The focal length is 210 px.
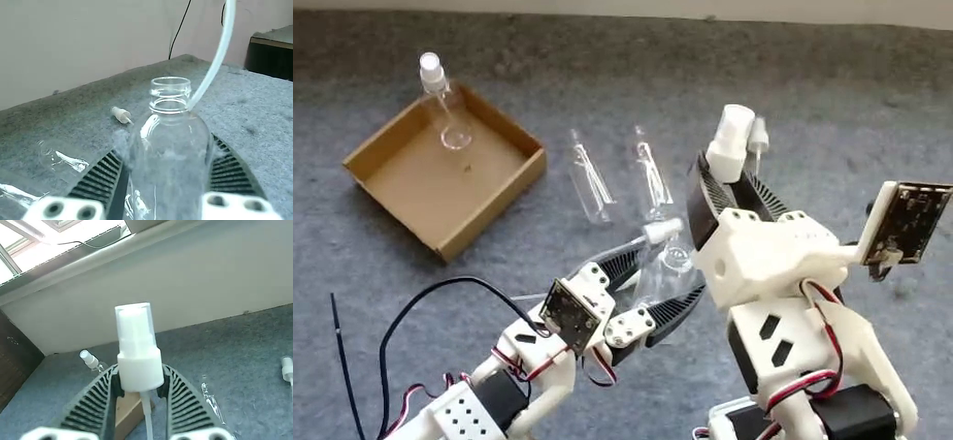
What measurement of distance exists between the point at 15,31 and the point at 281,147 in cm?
55.9

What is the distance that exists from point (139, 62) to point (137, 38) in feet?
0.253

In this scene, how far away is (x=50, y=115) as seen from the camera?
17.60 inches

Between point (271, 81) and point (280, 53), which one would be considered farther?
point (280, 53)

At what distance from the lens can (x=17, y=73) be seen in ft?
1.508

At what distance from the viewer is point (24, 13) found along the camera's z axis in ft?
1.404

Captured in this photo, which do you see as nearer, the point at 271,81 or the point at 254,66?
the point at 271,81

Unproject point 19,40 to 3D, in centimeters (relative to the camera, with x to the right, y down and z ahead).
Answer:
(-27.0, -14.5, 44.0)

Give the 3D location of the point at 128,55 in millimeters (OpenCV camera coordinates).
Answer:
(-55, -166, 648)

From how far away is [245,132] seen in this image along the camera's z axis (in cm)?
39.7

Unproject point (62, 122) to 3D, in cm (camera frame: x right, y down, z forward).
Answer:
(-17.0, 2.8, 42.2)

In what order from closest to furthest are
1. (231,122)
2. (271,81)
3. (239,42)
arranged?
(231,122)
(271,81)
(239,42)

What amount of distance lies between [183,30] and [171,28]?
2.42 inches

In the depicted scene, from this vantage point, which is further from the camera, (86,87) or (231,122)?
(86,87)

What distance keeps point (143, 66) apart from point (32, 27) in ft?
1.218

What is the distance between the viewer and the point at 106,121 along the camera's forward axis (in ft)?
1.412

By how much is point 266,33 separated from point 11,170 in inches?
57.05

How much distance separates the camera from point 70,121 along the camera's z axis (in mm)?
428

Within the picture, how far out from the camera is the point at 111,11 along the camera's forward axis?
0.560 m

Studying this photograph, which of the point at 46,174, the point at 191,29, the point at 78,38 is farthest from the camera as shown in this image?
the point at 191,29

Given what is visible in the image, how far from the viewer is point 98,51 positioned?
1.884 feet

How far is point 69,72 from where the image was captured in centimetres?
54.0

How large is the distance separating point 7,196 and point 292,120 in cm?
52.1
